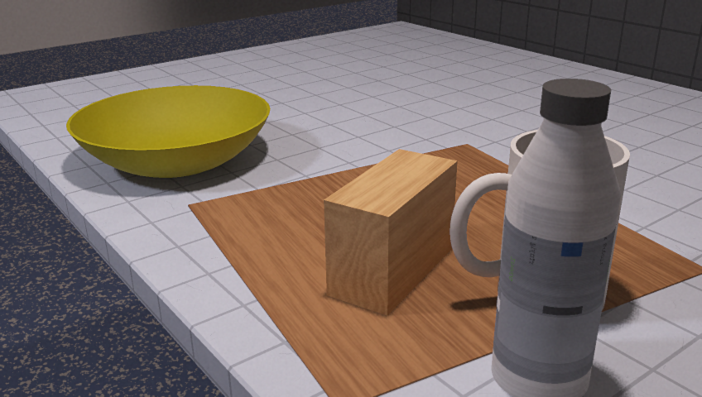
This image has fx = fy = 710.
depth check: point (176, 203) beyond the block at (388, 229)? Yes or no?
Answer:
Yes
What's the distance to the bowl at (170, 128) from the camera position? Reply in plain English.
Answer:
It's roughly 72.8 cm from the lens.
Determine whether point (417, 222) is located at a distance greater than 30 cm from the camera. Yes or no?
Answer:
Yes
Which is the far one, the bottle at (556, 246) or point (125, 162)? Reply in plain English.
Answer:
Point (125, 162) is more distant.
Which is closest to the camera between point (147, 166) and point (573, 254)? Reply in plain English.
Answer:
Point (573, 254), by the look of it.
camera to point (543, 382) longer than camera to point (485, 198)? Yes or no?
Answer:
No
